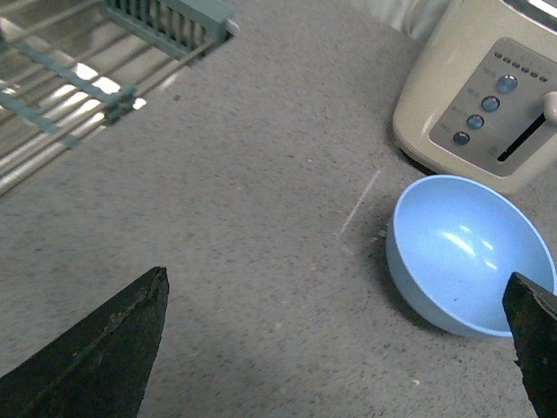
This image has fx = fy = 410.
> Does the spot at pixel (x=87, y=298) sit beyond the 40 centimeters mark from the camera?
no
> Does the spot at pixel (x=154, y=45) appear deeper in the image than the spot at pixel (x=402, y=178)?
yes
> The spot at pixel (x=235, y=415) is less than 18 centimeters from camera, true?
no
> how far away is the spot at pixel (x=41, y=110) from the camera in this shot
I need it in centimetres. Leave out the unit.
43.4
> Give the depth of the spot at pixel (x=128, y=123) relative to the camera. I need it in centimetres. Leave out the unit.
36.3
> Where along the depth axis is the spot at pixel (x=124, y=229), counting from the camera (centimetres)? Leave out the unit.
30.3
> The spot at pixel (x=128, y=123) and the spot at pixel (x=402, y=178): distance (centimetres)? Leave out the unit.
26.2
